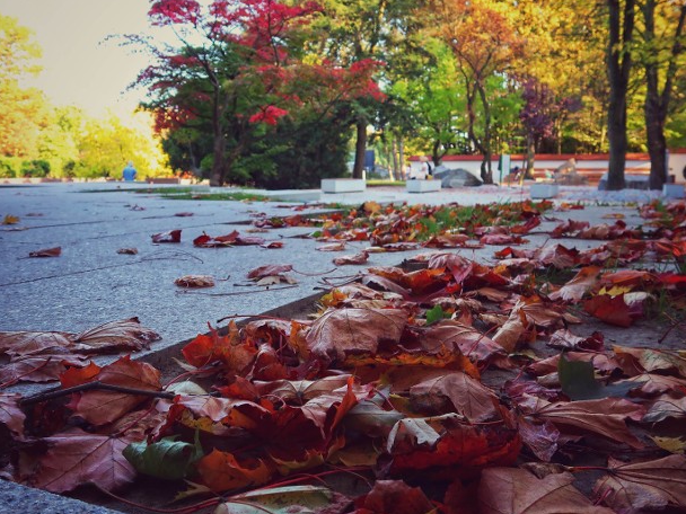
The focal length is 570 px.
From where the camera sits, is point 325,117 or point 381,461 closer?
point 381,461

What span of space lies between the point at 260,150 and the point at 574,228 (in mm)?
13724

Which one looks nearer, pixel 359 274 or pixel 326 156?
pixel 359 274

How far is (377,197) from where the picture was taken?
9.94 metres

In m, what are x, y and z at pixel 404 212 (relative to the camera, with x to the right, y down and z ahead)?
(0.58, -0.42, 5.32)

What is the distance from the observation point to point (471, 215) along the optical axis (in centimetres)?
472

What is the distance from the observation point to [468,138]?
3378 cm

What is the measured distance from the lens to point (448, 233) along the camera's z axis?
3379mm

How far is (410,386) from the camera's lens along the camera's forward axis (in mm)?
1085

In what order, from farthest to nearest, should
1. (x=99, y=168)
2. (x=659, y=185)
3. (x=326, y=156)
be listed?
(x=99, y=168) > (x=326, y=156) > (x=659, y=185)

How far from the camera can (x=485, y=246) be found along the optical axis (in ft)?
10.4

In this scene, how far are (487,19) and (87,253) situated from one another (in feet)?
63.5

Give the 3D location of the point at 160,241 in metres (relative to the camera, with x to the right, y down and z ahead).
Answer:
(-1.03, -0.09, 3.22)

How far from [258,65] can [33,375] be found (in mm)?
11750

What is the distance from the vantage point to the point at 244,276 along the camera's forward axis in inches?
84.4

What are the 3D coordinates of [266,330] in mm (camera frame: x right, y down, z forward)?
(-187, 180, 1395)

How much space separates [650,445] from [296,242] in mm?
2487

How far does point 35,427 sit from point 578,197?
35.5 ft

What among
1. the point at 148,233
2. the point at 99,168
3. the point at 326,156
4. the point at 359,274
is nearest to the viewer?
the point at 359,274

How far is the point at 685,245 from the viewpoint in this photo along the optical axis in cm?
272

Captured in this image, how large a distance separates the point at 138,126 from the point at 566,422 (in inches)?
1508

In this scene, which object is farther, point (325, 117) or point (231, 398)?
point (325, 117)

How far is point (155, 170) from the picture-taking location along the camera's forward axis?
36.5 meters
